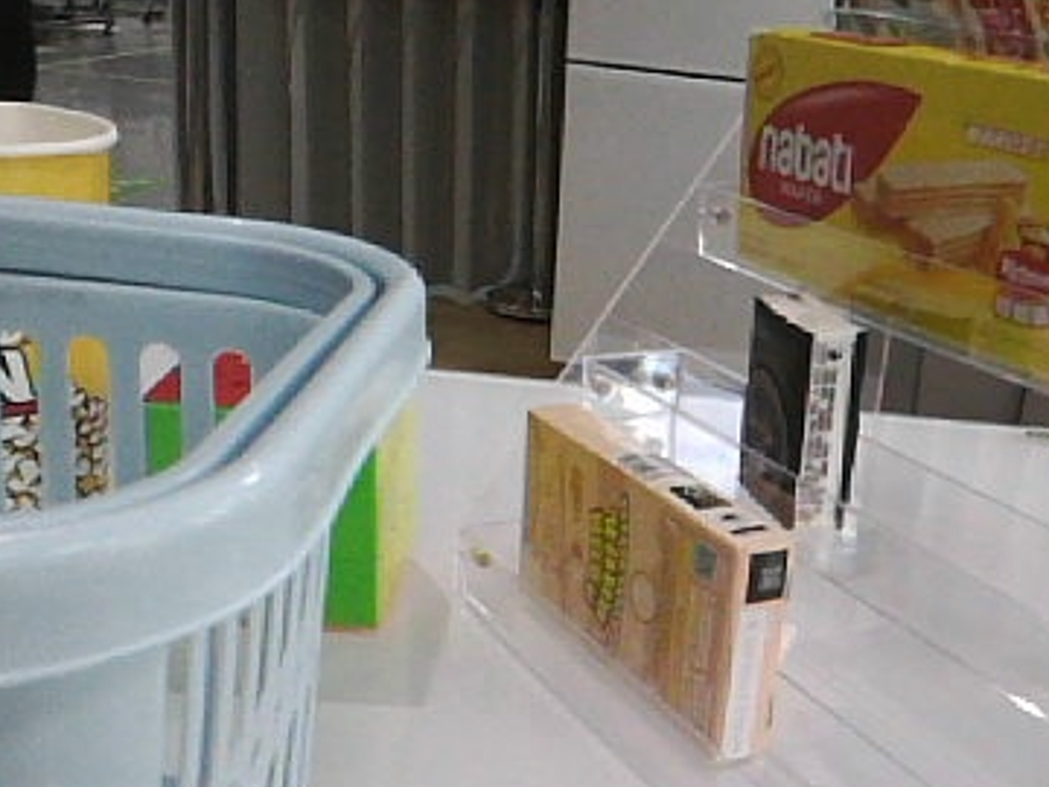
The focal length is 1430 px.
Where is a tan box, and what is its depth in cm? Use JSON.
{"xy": [665, 569], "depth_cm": 50.7}
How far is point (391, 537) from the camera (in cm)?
60.7
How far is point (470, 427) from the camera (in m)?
0.815
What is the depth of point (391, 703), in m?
0.528
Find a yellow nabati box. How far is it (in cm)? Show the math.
Location: (983, 202)
Edges: (943, 340), (986, 61)
Apparent size = √((986 − 943)² + (340 − 61)²) = 282 px
Real size ≈ 9.2 cm
Depth = focal length × real size / apparent size = 1430 × 9.2 / 282 = 46.7 cm
